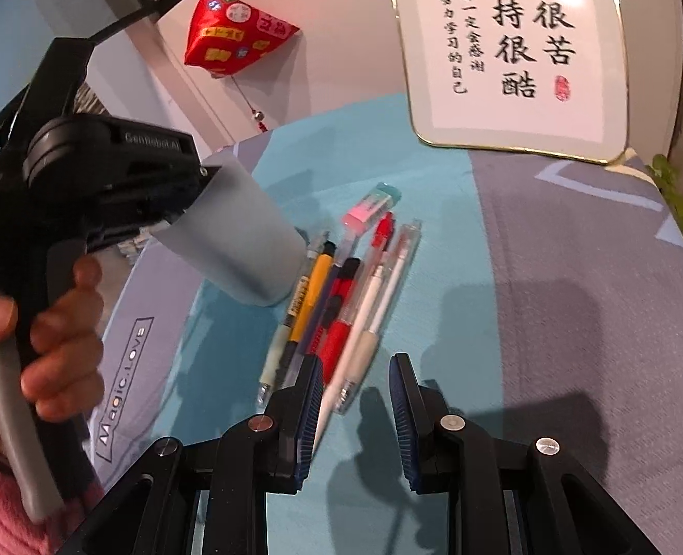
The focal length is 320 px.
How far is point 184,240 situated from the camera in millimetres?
180

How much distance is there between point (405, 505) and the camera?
12.2cm

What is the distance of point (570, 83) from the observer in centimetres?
15.9

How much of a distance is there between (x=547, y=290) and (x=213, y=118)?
0.768 metres

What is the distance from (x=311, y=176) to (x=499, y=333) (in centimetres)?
23.5

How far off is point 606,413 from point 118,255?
2.379 meters

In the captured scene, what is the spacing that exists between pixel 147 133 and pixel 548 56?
0.859 ft

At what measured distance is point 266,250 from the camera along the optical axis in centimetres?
21.2

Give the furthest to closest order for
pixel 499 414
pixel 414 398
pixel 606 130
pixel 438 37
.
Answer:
pixel 438 37
pixel 606 130
pixel 499 414
pixel 414 398

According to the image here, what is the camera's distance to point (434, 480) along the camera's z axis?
0.064 metres

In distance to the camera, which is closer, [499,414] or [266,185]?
[499,414]

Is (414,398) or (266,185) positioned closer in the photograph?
(414,398)

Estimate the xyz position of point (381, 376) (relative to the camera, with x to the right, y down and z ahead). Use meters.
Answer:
(0.021, 0.054, 0.168)

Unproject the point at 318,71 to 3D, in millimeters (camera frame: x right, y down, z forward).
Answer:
(-50, -401, 526)

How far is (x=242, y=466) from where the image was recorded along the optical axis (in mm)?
61

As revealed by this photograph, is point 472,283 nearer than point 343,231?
Yes

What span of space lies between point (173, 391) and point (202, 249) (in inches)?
4.95

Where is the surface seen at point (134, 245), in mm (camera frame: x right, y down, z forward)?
(-1054, -162, 1365)

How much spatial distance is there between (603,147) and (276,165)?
0.336m

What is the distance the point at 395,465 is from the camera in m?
0.136

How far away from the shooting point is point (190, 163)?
0.436 ft

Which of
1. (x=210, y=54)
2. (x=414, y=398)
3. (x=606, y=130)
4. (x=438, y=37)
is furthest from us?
(x=210, y=54)

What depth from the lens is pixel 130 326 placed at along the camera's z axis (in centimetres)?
30.2
